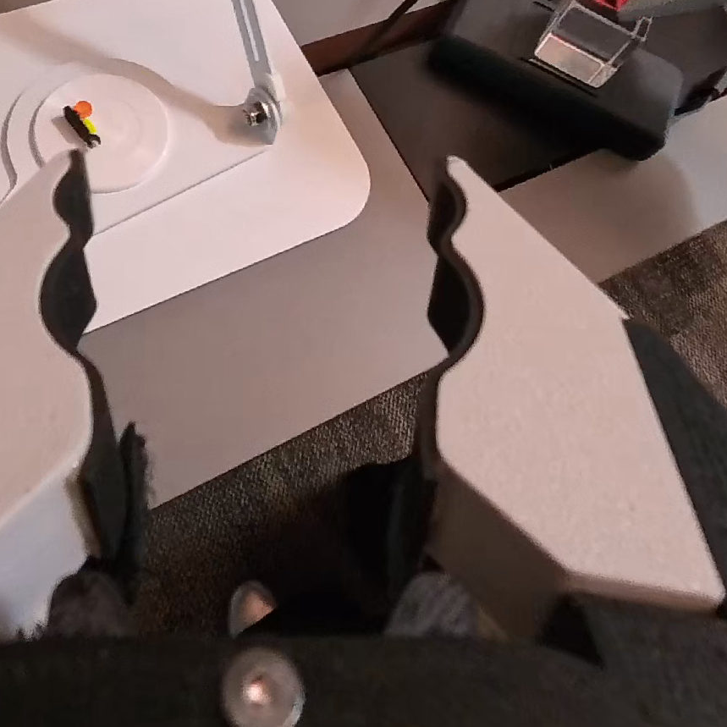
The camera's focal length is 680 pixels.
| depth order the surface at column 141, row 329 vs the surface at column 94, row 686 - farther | the surface at column 141, row 329 |
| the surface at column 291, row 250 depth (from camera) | 31.3 cm |
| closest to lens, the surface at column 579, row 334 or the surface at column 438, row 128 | the surface at column 579, row 334 |
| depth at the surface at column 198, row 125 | 30.6 cm |
